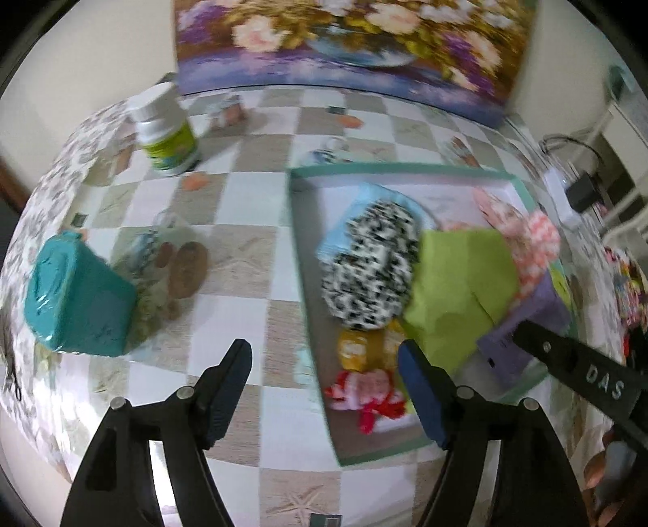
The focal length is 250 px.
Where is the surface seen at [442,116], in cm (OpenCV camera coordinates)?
(19.6, -26.4, 30.8)

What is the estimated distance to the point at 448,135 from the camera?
28.5 cm

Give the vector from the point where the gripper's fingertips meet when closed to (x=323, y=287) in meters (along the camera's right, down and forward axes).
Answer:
(0.001, -0.028, 0.047)

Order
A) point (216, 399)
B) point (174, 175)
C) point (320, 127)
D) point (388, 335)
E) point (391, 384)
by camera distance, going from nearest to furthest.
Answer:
point (216, 399), point (391, 384), point (388, 335), point (174, 175), point (320, 127)

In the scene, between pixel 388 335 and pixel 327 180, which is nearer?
pixel 388 335

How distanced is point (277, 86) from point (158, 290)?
1.150 ft

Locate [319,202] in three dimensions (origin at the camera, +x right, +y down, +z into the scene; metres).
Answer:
(-0.003, -0.070, 0.221)

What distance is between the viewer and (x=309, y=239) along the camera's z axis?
20.7cm

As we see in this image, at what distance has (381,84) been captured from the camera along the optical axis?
11.95 inches

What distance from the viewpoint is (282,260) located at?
0.203 meters

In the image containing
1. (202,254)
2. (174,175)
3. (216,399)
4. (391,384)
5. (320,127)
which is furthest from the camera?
(320,127)

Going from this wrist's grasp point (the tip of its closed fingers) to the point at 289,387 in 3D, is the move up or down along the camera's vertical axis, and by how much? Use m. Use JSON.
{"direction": "down", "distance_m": 0.045}

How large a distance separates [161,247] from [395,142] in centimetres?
28.8

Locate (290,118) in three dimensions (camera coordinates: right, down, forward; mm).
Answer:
(-42, -206, 271)

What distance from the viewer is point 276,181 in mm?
232

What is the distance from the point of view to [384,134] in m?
0.269

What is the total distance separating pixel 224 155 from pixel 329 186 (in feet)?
0.435

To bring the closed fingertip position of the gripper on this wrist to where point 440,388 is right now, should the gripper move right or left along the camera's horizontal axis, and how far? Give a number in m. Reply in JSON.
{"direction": "right", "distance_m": 0.042}

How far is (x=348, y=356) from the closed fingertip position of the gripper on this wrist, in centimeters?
3.9

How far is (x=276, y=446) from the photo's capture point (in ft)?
0.493

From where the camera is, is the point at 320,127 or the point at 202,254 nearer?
the point at 202,254

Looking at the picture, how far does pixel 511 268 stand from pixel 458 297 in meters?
0.058

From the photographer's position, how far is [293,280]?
0.197 meters

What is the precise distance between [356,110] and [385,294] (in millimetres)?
279

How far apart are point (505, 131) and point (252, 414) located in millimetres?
605

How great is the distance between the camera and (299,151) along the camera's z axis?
0.818 ft

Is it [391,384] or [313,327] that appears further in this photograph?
[313,327]
